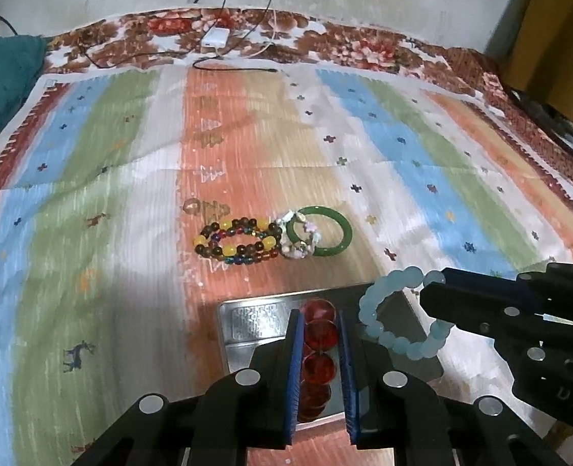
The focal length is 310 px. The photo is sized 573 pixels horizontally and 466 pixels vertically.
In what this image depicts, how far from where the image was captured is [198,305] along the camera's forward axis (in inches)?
10.55

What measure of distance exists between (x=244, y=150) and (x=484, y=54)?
1.380 meters

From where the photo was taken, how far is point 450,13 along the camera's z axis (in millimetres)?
930

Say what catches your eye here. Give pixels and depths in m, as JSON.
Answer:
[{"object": "striped blanket", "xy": [61, 224], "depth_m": 0.300}]

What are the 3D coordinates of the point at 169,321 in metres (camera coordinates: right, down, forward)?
(-0.103, 0.075, 0.251)

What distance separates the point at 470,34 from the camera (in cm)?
100.4

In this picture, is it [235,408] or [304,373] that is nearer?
[235,408]

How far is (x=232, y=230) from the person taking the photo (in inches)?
13.09

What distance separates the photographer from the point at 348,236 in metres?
0.356

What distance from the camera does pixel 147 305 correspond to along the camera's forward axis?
0.257 m

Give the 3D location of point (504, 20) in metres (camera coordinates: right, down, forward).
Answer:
(0.974, -1.022, 0.939)

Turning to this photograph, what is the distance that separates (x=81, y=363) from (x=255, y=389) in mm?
220

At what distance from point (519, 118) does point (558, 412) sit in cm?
122.2

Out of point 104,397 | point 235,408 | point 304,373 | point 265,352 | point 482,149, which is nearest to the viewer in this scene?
point 235,408

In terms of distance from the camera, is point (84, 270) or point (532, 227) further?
point (532, 227)

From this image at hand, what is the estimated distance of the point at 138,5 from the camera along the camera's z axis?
738 millimetres

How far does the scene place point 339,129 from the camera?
0.518 metres

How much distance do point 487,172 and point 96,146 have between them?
72.1 cm
